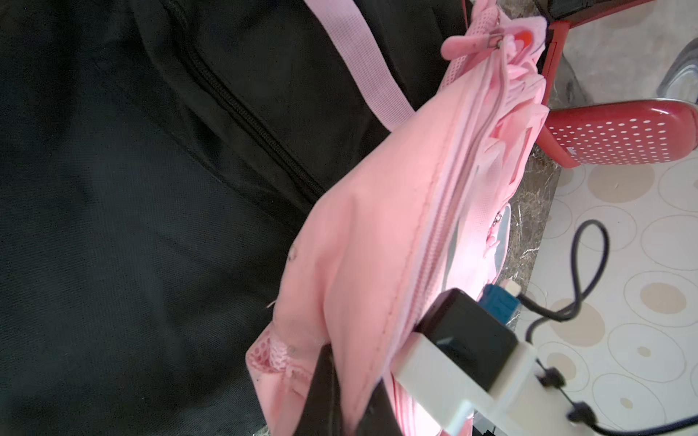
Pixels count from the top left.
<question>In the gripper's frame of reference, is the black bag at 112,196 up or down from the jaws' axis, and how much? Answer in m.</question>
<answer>0.038 m up</answer>
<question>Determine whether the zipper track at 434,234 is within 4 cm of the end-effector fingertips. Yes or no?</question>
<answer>no</answer>
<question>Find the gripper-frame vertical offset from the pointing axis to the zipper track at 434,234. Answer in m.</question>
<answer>0.048 m up</answer>
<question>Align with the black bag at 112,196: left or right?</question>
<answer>left</answer>
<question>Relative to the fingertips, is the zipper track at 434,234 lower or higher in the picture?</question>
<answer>higher</answer>
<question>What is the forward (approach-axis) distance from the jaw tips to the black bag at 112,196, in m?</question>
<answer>0.060 m</answer>
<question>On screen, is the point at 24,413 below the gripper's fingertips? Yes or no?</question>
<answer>yes</answer>
